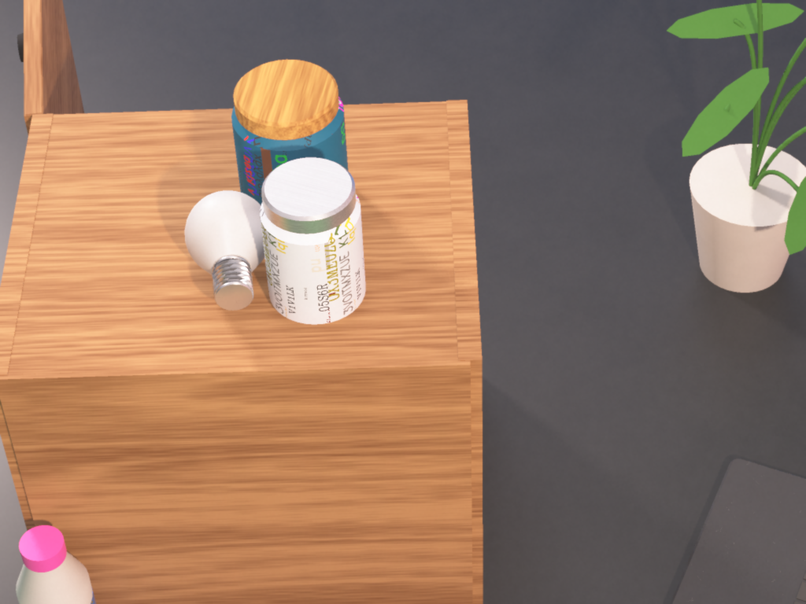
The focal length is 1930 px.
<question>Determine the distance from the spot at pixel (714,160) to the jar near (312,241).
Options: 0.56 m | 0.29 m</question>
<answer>0.56 m</answer>
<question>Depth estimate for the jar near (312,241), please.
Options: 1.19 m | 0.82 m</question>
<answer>1.19 m</answer>
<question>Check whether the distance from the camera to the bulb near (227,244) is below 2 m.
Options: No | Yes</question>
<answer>Yes</answer>
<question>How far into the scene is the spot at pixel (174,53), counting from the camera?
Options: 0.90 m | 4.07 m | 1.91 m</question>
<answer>1.91 m</answer>
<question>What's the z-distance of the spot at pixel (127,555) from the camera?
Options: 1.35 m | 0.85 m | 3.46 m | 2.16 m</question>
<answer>1.35 m</answer>
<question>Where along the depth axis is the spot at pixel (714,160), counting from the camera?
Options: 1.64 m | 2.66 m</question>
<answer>1.64 m</answer>
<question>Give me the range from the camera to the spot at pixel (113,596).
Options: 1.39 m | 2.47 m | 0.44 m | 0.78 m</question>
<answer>1.39 m</answer>
